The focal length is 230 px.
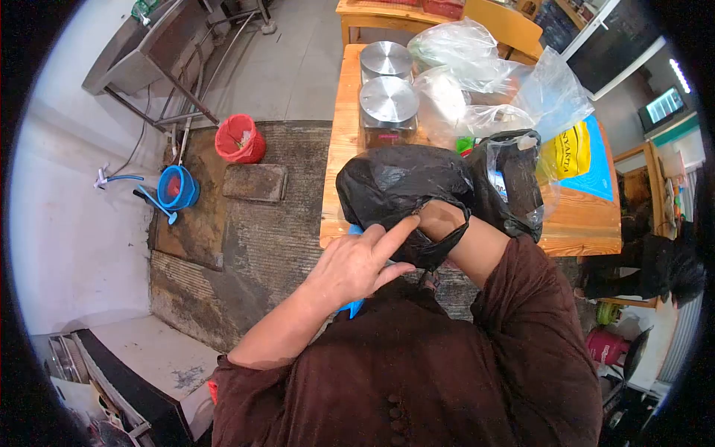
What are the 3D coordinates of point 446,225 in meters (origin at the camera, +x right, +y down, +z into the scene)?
(0.105, 0.008, 0.272)

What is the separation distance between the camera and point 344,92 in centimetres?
52.4

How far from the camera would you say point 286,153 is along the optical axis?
1.227 metres

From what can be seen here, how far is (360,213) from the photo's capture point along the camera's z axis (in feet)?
1.120

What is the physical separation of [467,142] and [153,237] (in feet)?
6.249

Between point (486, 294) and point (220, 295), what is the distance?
137.5 cm

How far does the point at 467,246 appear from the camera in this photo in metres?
0.262

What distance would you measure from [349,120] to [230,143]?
2.958ft

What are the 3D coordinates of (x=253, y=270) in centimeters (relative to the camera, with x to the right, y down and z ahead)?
(-59.9, 28.5, 114.7)

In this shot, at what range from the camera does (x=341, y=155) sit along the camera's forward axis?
50.3 centimetres

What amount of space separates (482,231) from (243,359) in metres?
0.377

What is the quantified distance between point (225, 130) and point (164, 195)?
0.585m

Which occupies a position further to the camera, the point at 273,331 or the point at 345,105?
the point at 345,105

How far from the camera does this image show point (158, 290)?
3.470 feet

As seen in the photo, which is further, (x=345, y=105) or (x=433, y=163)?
(x=345, y=105)

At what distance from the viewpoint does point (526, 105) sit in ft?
1.181

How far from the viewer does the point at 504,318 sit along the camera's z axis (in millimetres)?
222

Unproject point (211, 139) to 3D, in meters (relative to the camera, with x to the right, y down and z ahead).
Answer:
(-1.022, -0.541, 1.246)

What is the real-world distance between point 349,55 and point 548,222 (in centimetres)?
73.0

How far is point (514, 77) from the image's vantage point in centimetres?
36.3

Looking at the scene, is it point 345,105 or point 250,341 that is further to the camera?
point 345,105
